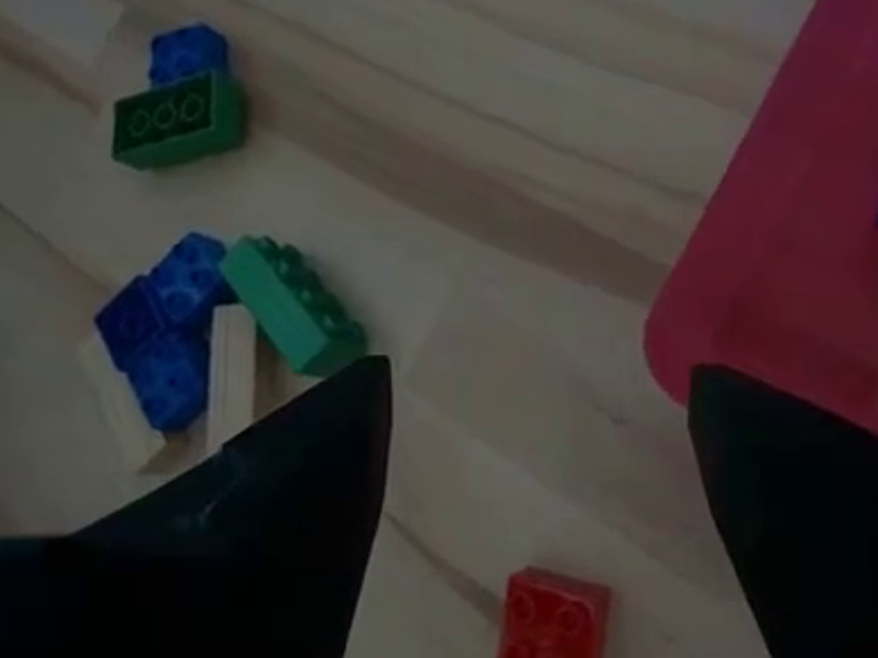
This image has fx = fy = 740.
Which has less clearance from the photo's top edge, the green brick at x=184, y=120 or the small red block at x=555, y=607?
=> the green brick
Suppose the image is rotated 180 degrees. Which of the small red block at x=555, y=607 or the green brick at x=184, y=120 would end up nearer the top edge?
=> the small red block
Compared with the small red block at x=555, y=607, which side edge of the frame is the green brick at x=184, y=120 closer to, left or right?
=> left
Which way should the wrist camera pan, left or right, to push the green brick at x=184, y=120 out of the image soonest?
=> right
